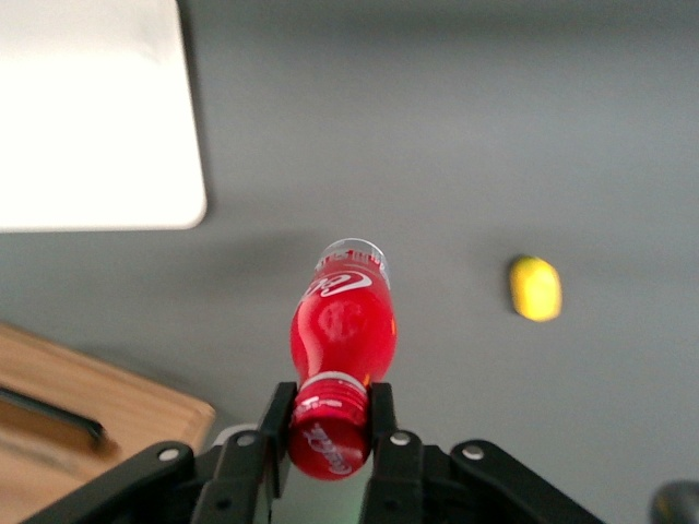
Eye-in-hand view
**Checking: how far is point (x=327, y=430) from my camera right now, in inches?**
4.9

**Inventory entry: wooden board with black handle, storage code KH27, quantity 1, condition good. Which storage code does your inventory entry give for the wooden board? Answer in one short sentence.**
The storage code for the wooden board is KH27.

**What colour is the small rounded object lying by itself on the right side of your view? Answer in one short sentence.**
The small rounded object is yellow.

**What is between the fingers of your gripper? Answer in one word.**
Bottle

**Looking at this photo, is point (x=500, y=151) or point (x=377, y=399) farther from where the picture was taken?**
point (x=500, y=151)

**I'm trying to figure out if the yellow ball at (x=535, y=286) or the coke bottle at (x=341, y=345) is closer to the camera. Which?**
coke bottle

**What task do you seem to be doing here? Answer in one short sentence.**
I seem to be picking up or moving an item with my gripper over a grey surface.

